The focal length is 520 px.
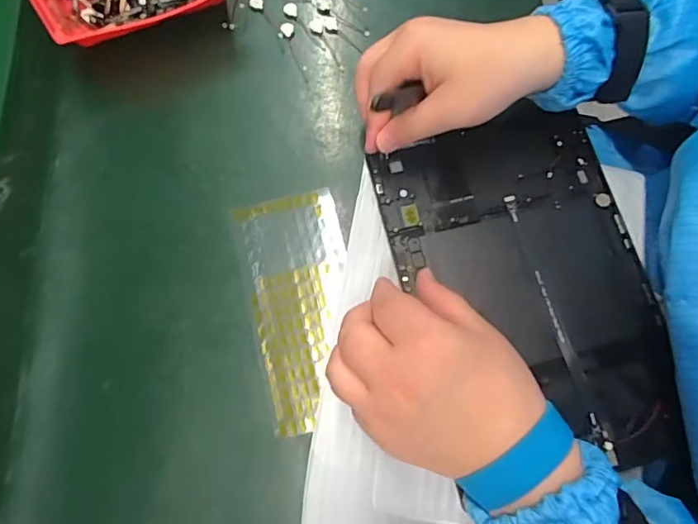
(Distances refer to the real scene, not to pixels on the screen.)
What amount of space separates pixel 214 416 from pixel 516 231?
22.6cm

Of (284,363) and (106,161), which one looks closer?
(284,363)

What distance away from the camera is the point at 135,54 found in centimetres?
38.4

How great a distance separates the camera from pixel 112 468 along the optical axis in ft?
1.04

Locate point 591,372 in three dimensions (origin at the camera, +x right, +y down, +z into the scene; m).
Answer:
(0.151, 0.068, 0.317)

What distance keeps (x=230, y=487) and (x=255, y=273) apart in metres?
0.13

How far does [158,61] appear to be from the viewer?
38.5 cm

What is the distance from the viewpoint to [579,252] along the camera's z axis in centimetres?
33.7

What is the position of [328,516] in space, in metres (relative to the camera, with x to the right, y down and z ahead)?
(-0.010, 0.135, 0.283)

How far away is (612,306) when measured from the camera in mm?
329

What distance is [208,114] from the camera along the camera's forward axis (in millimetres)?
376

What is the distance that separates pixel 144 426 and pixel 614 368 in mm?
289

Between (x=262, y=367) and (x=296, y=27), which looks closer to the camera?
(x=262, y=367)

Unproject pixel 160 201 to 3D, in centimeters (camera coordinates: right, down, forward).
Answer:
(-12.6, -4.1, 36.4)

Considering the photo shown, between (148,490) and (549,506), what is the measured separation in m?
0.22

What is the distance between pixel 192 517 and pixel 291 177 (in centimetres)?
21.6

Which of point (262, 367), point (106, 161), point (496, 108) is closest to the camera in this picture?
point (496, 108)

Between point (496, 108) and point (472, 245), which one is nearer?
point (496, 108)

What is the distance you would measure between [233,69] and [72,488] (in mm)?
288

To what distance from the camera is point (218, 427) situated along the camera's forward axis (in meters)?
0.33

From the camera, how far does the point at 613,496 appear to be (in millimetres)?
232

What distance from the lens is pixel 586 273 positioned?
33.4 centimetres

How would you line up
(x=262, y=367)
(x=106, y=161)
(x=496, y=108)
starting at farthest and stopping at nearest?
1. (x=106, y=161)
2. (x=262, y=367)
3. (x=496, y=108)
